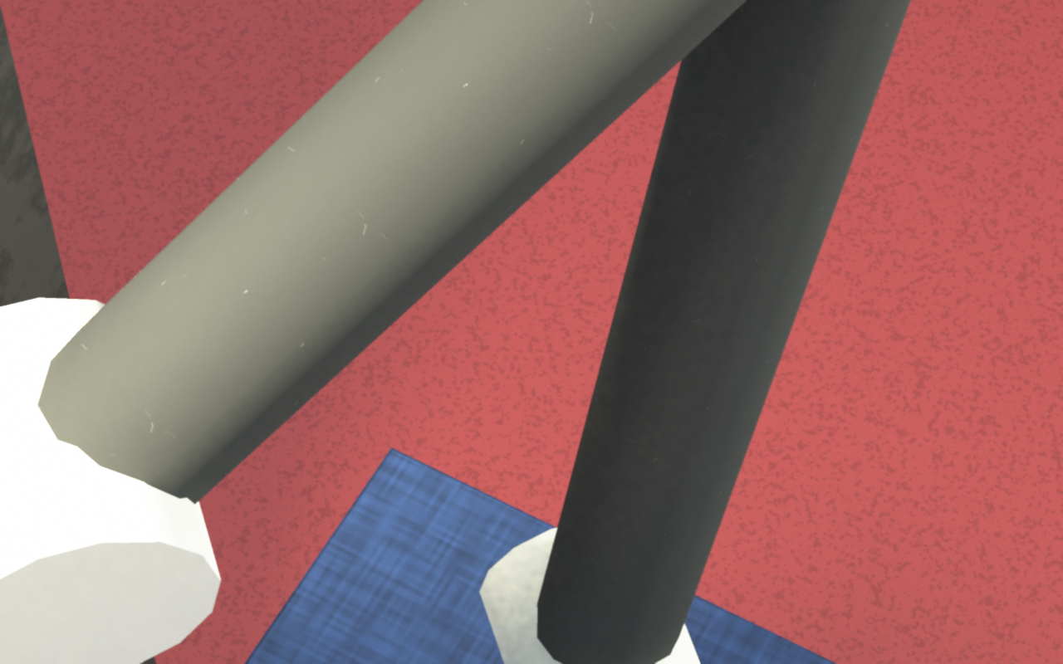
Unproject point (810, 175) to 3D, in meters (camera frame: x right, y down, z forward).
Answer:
(0.082, -0.046, 0.747)

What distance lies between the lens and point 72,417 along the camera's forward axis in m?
0.69

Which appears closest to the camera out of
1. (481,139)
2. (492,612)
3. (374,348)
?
(481,139)

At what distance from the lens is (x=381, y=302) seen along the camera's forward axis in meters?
0.68

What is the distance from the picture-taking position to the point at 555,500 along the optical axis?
90.30 inches

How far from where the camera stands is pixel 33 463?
68.4 centimetres

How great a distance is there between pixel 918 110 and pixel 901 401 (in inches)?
13.59

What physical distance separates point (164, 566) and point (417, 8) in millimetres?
165

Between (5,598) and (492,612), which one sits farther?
(492,612)

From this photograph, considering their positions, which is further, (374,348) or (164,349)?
(374,348)

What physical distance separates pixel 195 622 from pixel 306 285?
114mm

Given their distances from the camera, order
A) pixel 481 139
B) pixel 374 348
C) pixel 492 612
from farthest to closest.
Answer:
pixel 374 348
pixel 492 612
pixel 481 139

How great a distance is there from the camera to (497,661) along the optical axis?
1192mm

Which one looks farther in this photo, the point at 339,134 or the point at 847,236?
the point at 847,236

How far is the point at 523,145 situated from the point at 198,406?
113 millimetres

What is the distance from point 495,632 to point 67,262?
1.47 m

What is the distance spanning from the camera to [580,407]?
2.35 m

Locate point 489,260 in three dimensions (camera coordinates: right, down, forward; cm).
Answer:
(-4.0, -6.8, 243.9)

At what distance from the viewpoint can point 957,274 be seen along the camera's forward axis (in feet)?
8.00

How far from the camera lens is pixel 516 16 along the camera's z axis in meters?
0.64

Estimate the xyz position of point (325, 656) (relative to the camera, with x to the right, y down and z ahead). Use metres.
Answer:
(-0.096, 0.151, 1.192)

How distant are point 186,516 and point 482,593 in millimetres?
362

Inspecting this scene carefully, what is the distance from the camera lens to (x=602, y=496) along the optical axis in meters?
0.90
